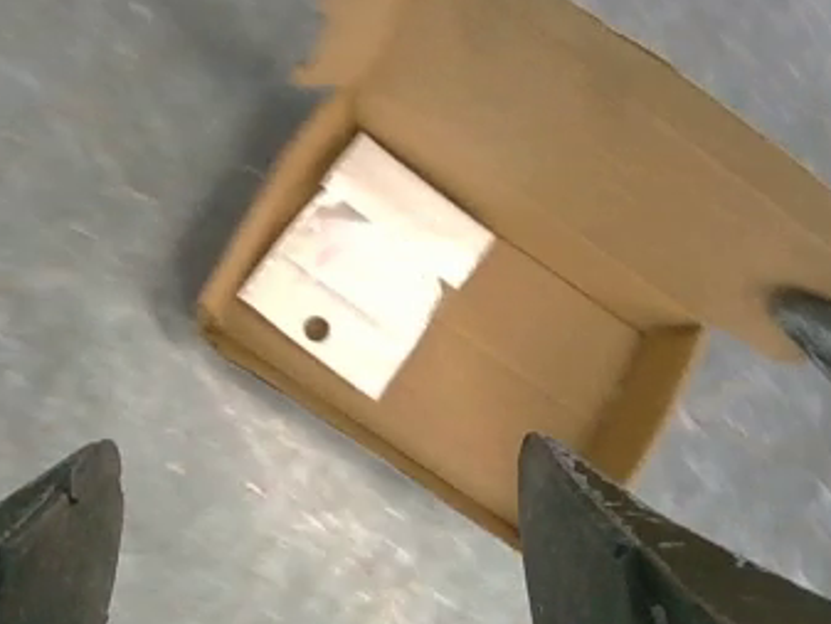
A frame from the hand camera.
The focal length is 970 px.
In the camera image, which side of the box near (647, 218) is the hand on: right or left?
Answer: left
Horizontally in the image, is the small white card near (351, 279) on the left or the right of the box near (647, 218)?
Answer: left
